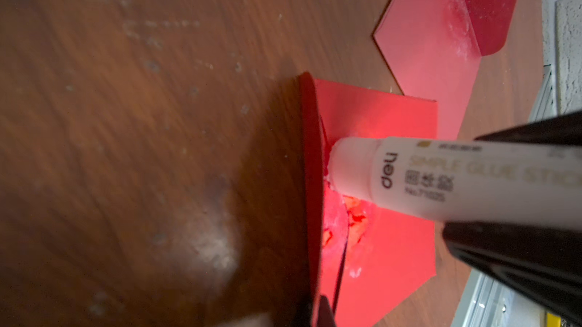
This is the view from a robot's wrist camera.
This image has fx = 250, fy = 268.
Question: Which word wrongly describes where the glue stick at (570, 188) is relative to the red envelope at (389, 259), left or right?
Answer: Left.

Question: A vertical line starts at the photo's centre and slides sideways. To reach a side edge without ever crossing the glue stick at (570, 188), which way should it slide, left or right?
Answer: Left.

Question: Suppose the image is rotated 180 degrees. Which of the glue stick at (570, 188) or the red envelope at (389, 259) would end up nearer the top edge?
Answer: The red envelope.

Question: If the glue stick at (570, 188) were picked up and set down right beside the red envelope at (389, 259), would it have moved mostly toward the camera or away from the camera?
Answer: Away from the camera.

Question: If a photographer sorted just the red envelope at (389, 259) and the glue stick at (570, 188) into near and far layers, would the glue stick at (570, 188) go in the background or the foreground?
Answer: The foreground.

